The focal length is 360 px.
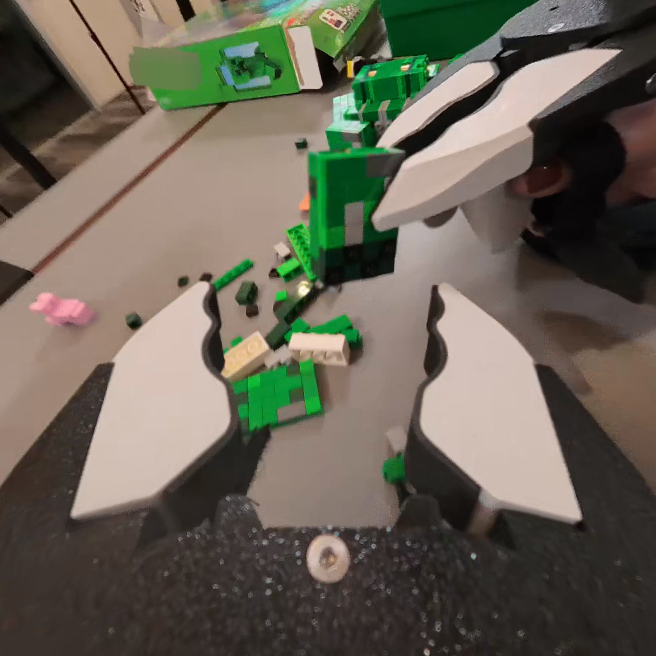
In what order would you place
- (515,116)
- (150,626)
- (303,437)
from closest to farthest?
(150,626)
(515,116)
(303,437)

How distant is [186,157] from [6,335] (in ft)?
0.887

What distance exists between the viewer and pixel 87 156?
268.3 centimetres

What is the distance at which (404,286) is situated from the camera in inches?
8.96

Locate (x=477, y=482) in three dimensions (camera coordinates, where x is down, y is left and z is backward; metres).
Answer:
(0.027, -0.026, -0.065)

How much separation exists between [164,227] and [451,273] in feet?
0.912

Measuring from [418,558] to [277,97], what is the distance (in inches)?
21.64

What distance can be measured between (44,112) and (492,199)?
14.668 feet

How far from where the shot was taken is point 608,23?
118 millimetres

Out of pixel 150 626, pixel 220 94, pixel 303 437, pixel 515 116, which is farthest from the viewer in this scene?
pixel 220 94

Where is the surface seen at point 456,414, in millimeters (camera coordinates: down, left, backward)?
(18, -27, -77)

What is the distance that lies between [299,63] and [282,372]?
15.98 inches

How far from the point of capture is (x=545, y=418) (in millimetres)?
76

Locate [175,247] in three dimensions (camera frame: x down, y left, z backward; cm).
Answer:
(-7.5, 14.0, -32.5)

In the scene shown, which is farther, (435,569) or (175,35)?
(175,35)

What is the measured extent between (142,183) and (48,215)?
0.446ft

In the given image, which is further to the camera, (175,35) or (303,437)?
(175,35)

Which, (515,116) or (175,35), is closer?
(515,116)

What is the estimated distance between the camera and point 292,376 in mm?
205

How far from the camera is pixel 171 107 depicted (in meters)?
0.549

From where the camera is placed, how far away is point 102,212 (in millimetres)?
406

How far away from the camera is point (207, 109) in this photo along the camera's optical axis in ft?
1.681

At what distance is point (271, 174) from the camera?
35.4 cm
